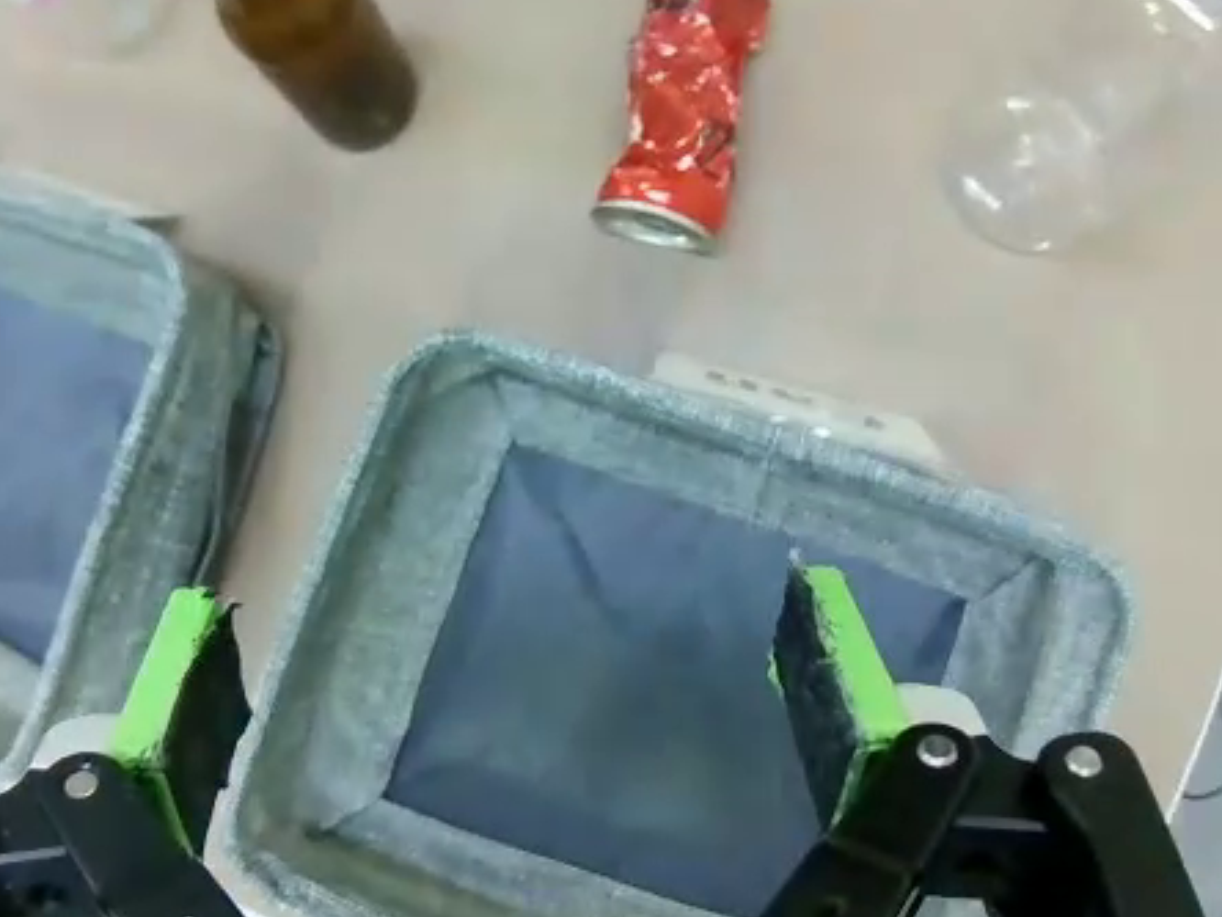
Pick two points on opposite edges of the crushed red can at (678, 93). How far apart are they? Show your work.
Real size ~ 4.7 cm
Edge pixels: (628, 82), (741, 108)
Size in the image = sqrt((741 - 628)**2 + (108 - 82)**2) = 116 px
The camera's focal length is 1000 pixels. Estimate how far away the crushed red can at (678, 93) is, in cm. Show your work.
Distance from the camera = focal length * real size / size in the image = 1000 * 4.7 / 116 = 40.5 cm
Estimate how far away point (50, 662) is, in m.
0.32
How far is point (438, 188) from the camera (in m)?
0.44
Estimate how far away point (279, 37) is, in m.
0.34
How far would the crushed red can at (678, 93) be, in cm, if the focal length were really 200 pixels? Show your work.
Distance from the camera = focal length * real size / size in the image = 200 * 4.7 / 116 = 8.1 cm
